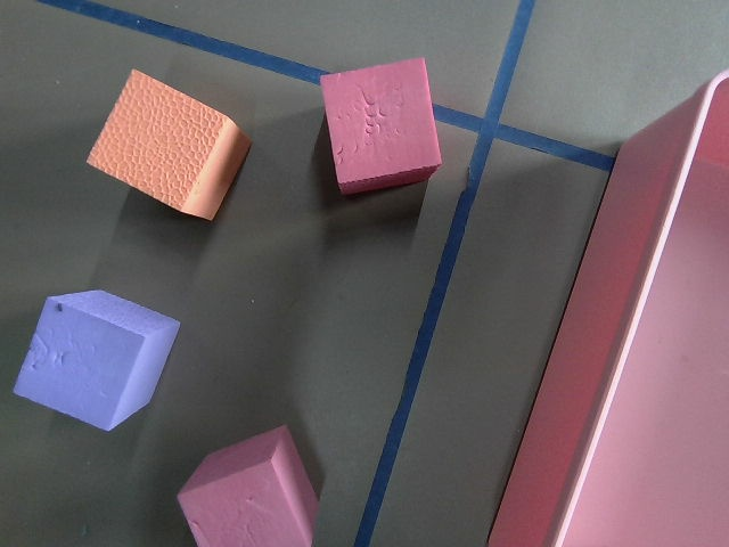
**Question:** For this image, is pixel (114, 35) less than 70 cm away from the camera?
**Answer:** Yes.

**Question:** Estimate depth: pixel (542, 30). In cm, please.
**Answer:** About 35.0 cm.

**Question:** How far is pixel (275, 71) from me, looking through this camera? In cm, please.
**Answer:** 35.1 cm from the camera.

**Question:** depth check: pixel (220, 147) beyond pixel (591, 512)?
**Answer:** No.

**Question:** From this vantage point, how far off is pixel (354, 397)? In cm, please.
**Answer:** Estimated at 35.8 cm.

**Question:** camera to pixel (62, 173) distance pls
In cm, please.
**Answer:** Close to 35.4 cm.

